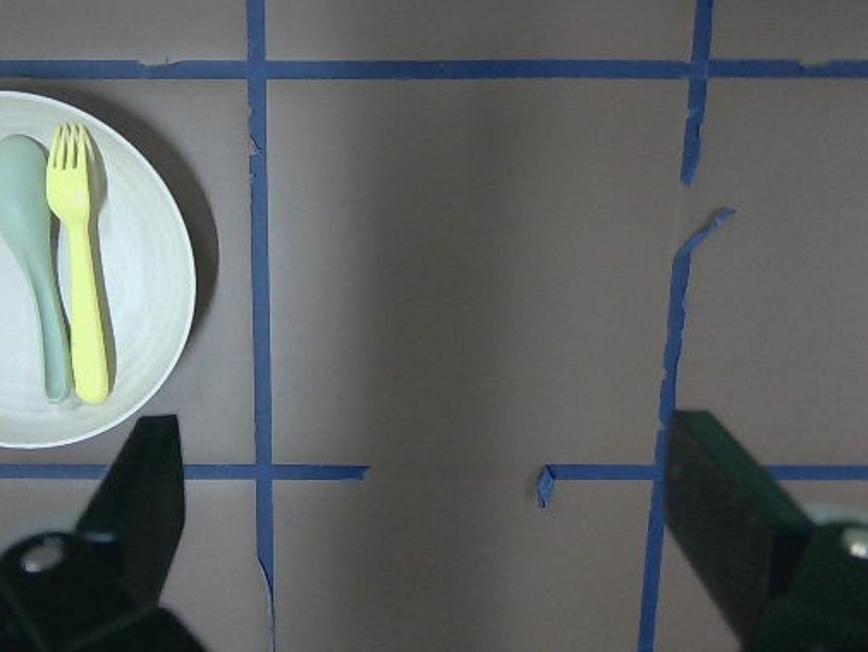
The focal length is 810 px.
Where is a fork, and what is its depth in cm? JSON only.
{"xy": [71, 152], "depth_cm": 42.6}
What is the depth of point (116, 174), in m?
0.443
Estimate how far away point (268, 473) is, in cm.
48.7
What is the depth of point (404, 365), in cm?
47.1
